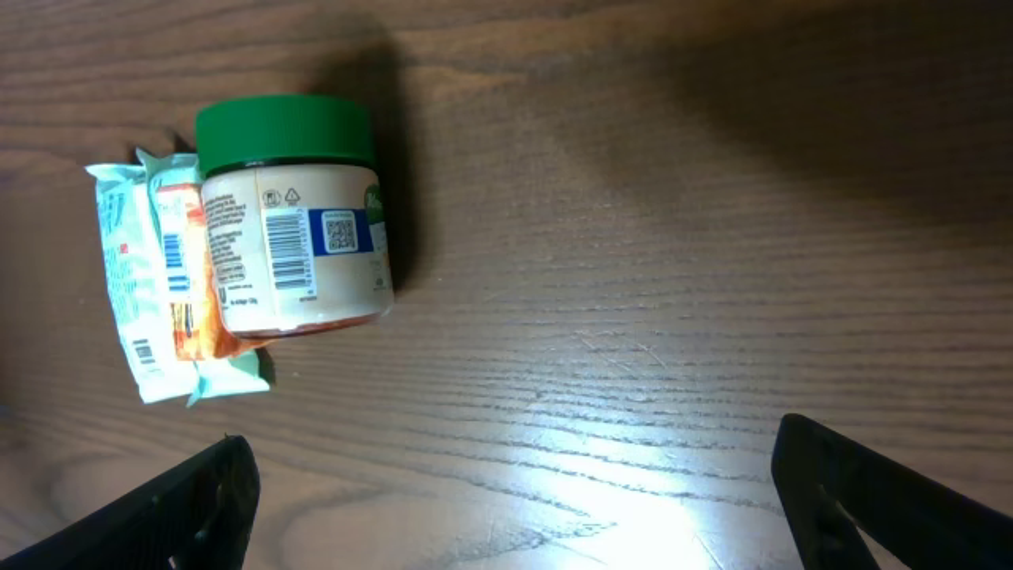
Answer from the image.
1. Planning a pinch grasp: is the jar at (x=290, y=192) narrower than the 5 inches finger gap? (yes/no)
Yes.
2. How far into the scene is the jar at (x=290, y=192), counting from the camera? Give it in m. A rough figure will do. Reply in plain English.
Looking through the camera, the jar at (x=290, y=192) is about 0.18 metres away.
